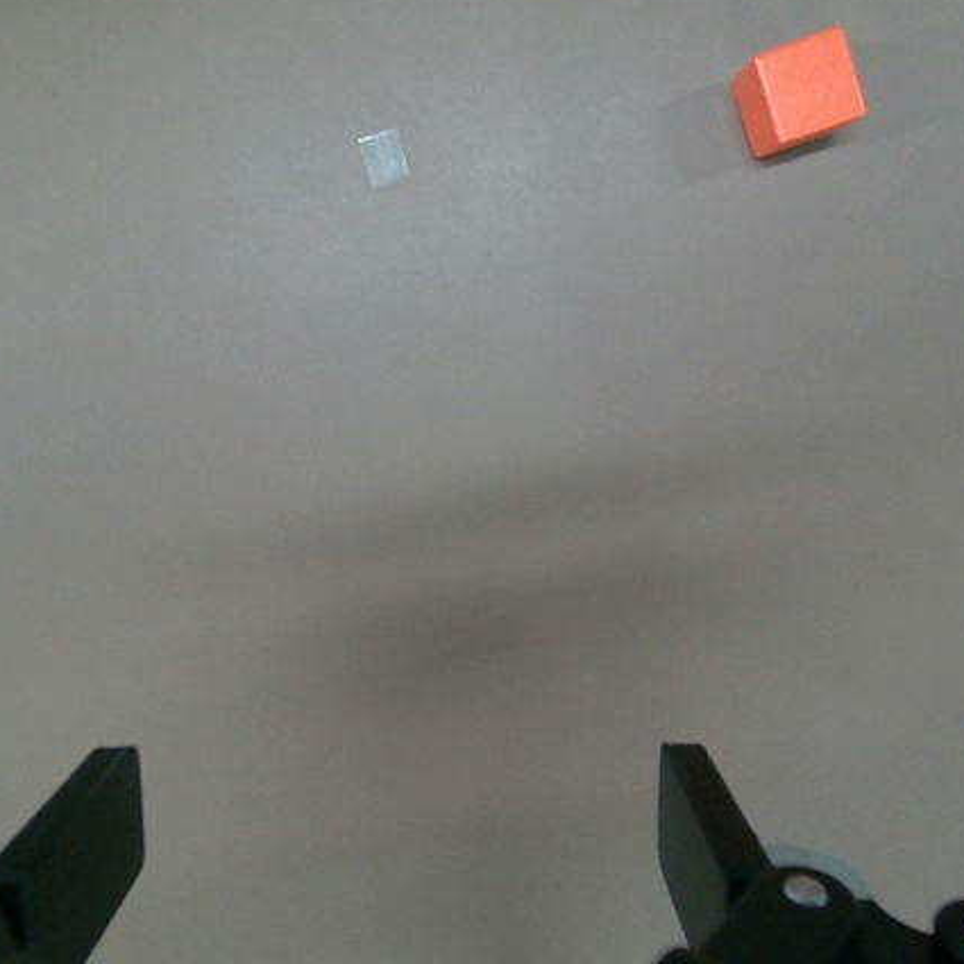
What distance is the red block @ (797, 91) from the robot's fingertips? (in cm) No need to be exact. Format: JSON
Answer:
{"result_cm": 45}
